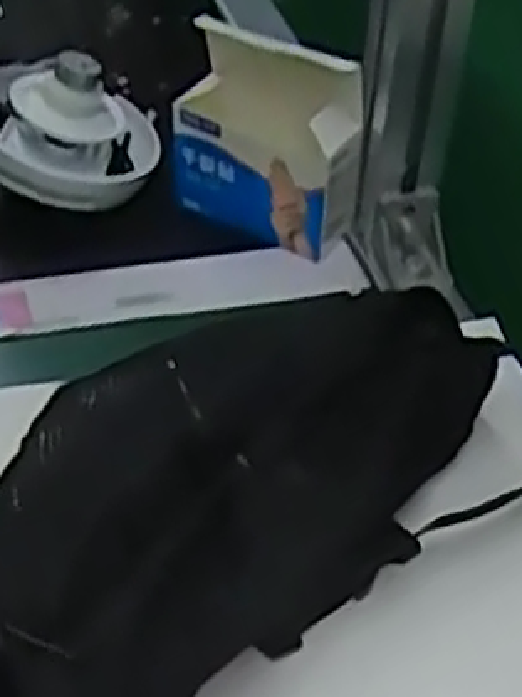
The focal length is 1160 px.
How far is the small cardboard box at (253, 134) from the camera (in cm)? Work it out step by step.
Opposite edges: (263, 35), (264, 242)
Actual size: about 11.2 cm
Size in the image = sqrt((264 - 263)^2 + (242 - 35)^2) = 207 px
Distance from the camera = focal length * actual size / size in the image = 1160 * 11.2 / 207 = 62.8 cm
